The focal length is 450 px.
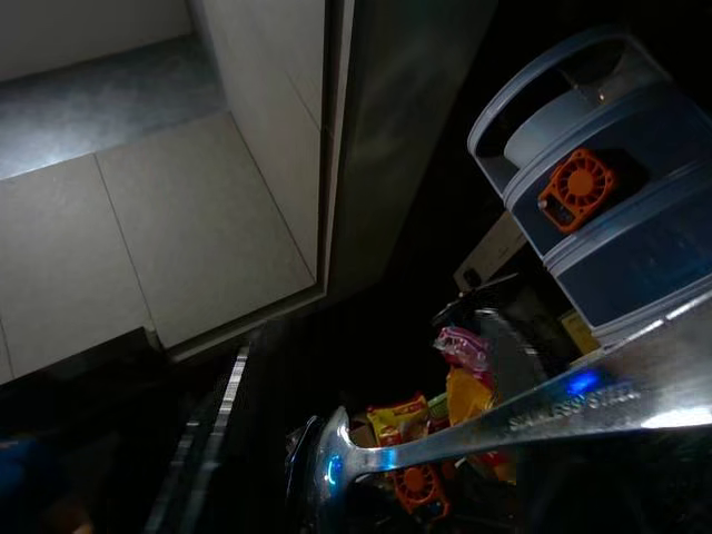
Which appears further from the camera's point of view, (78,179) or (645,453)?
(78,179)

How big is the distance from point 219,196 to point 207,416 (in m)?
1.008

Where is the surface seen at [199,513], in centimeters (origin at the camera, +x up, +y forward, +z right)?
(-3.5, 6.2, -2.2)

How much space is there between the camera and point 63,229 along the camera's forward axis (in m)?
0.961

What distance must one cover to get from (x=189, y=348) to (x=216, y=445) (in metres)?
0.926

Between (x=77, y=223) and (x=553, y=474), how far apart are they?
1105mm

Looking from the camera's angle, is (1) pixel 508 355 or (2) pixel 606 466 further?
(1) pixel 508 355

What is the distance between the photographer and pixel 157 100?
3.589 feet

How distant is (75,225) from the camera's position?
966 mm

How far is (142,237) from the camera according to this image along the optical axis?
97.2cm

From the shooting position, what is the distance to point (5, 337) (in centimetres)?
87.8

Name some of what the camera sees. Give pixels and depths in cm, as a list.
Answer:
- shiny handle (533, 423): 7.2 cm

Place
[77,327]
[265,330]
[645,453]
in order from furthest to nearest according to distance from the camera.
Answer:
[77,327] → [265,330] → [645,453]

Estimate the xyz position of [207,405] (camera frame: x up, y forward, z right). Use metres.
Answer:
(-0.024, 0.074, -0.025)

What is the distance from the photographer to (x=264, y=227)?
1.009m

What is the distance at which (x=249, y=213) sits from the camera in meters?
1.017

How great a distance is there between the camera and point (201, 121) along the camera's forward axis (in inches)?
42.69

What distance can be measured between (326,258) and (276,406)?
743 mm
